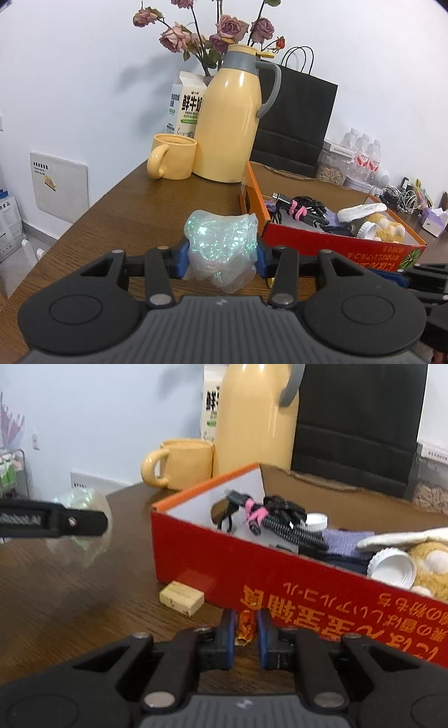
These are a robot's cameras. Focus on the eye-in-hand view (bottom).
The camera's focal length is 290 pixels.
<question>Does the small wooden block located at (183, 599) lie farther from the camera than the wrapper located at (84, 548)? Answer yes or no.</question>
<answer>Yes.</answer>
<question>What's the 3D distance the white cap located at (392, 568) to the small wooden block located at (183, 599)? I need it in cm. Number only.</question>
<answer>16.6</answer>
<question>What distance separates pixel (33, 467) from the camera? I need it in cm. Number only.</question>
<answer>133.7</answer>
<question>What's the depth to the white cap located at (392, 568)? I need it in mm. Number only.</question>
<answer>194</answer>
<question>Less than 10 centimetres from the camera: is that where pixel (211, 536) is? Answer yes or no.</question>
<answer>No.</answer>
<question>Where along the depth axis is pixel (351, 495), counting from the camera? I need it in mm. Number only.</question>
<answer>352</answer>
